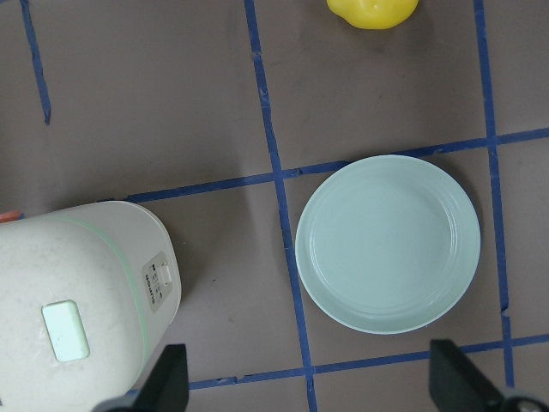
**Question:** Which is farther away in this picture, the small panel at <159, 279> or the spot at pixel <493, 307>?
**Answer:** the spot at pixel <493, 307>

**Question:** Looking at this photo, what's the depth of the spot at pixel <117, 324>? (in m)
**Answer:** 0.295 m, roughly.

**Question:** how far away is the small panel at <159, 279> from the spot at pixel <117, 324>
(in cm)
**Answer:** Somewhere around 8.3 cm.

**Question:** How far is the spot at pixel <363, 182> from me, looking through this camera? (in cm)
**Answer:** That's 43.7 cm.

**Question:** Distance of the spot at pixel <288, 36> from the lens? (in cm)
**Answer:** That's 42.9 cm.

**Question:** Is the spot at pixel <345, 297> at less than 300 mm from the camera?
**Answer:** No.

